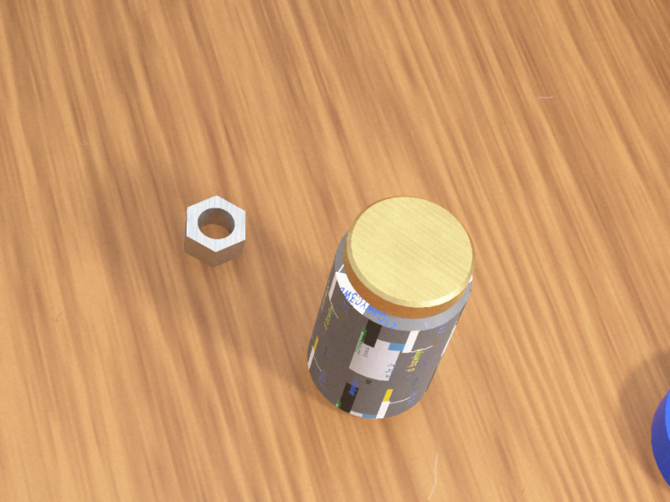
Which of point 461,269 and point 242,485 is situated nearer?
point 461,269

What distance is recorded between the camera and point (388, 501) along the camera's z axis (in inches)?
33.19

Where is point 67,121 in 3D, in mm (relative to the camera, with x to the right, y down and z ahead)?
(-154, -74, 937)

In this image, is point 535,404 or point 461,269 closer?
point 461,269

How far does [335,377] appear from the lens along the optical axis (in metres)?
0.840

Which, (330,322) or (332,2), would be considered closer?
(330,322)

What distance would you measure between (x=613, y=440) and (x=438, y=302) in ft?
0.563

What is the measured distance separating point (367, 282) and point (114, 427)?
0.546ft

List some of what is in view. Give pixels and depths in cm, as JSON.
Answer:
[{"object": "jar", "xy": [390, 306], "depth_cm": 76.9}]

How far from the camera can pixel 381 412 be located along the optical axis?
855mm

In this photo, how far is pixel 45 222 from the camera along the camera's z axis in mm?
899

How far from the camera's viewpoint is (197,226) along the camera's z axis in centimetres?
89.3

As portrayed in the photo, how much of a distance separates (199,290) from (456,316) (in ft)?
0.543

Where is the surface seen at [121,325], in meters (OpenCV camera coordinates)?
(-0.114, 0.040, 0.873)

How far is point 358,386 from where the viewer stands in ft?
2.737

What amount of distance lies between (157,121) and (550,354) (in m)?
0.262

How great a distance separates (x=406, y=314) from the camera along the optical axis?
772 millimetres

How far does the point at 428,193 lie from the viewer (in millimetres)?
950
